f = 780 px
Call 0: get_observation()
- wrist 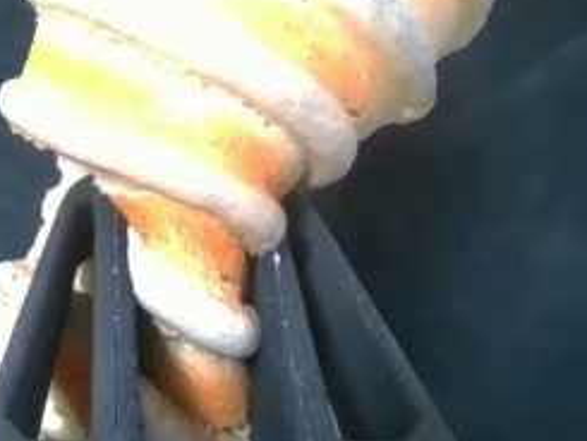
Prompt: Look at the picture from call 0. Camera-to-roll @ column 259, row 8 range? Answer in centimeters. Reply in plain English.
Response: About 9.9 cm.

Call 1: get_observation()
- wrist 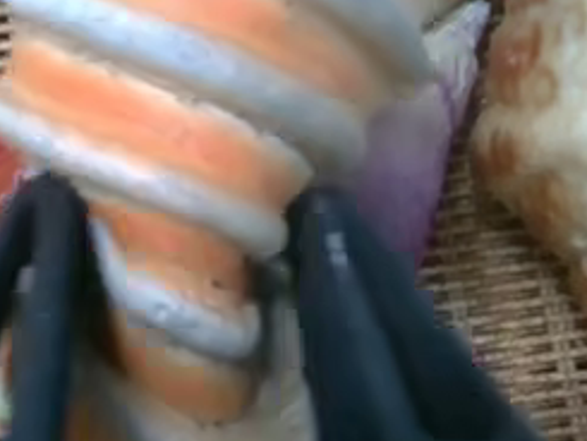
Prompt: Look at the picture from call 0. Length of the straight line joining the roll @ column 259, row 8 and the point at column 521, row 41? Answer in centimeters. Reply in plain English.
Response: Around 15.0 cm, point to point.

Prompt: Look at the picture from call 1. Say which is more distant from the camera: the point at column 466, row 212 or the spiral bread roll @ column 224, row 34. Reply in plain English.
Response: The point at column 466, row 212, it's more distant.

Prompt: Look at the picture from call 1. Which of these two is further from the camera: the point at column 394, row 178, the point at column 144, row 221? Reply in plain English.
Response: It would be the point at column 394, row 178.

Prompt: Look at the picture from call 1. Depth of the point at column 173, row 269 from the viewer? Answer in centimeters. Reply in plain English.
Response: About 10.0 cm.

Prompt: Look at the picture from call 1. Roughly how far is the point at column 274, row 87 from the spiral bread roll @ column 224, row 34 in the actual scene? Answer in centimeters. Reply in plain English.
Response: Roughly 0.9 cm in a straight line.

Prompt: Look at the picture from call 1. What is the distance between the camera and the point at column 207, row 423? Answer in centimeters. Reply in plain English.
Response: Maybe 10.7 cm.

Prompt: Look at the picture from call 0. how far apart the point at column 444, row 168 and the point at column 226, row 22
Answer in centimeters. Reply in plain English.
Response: They're about 14.5 cm apart.

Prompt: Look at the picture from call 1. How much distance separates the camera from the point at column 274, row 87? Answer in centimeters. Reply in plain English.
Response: Its depth is about 9.9 cm.

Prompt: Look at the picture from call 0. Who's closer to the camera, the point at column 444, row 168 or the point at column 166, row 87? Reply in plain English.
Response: It's the point at column 166, row 87.

